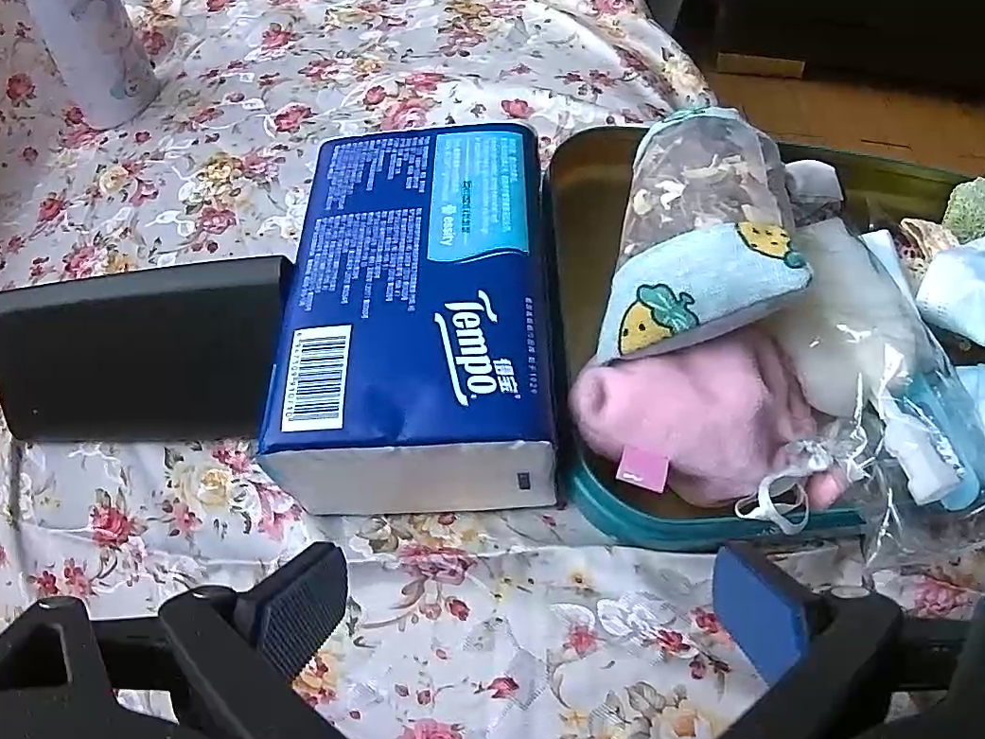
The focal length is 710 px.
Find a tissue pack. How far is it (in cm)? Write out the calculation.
Pixel: (415, 304)
Opposite edges: (283, 327), (550, 313)
Apparent size = √((550 − 283)² + (327 − 313)²) = 267 px
Real size ≈ 9.2 cm
Depth = focal length × real size / apparent size = 710 × 9.2 / 267 = 24.5 cm
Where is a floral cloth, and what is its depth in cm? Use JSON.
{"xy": [340, 10], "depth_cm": 45.9}
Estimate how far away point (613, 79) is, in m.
0.411
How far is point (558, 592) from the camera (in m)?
0.239
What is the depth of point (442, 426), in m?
0.213
